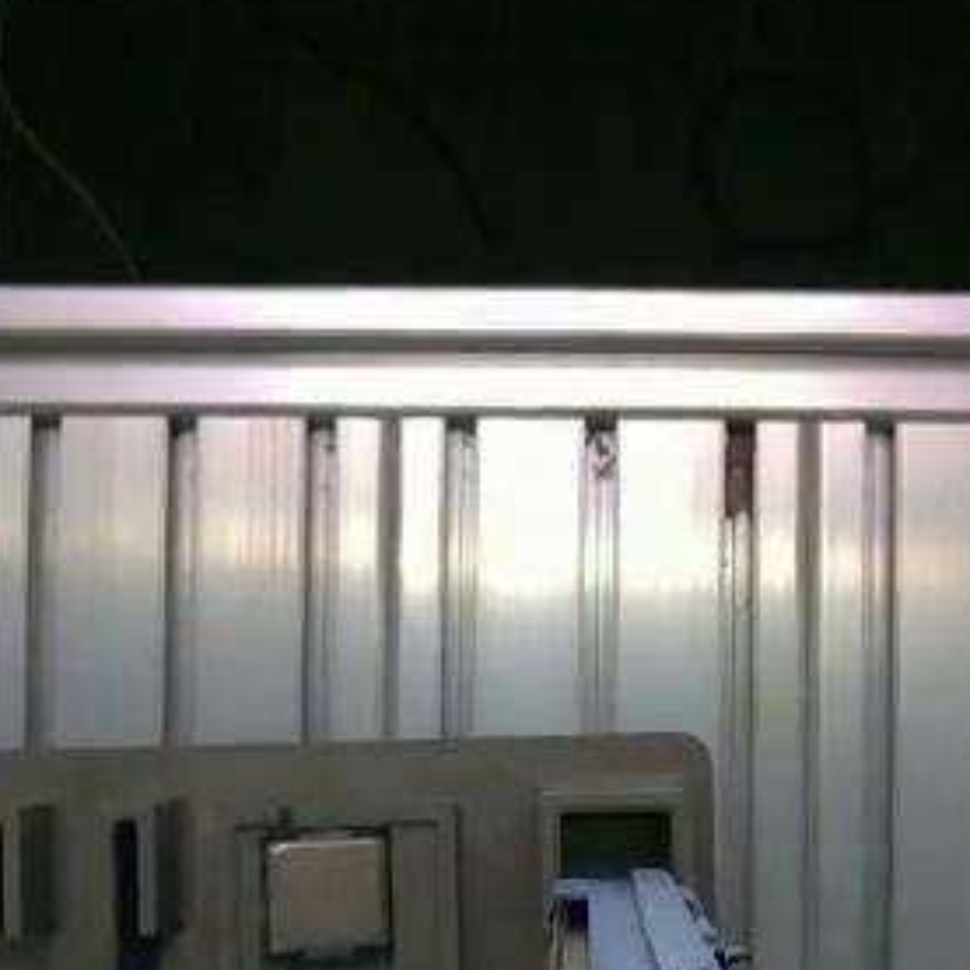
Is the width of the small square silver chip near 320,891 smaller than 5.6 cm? Yes.
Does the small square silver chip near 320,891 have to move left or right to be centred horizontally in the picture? Right.
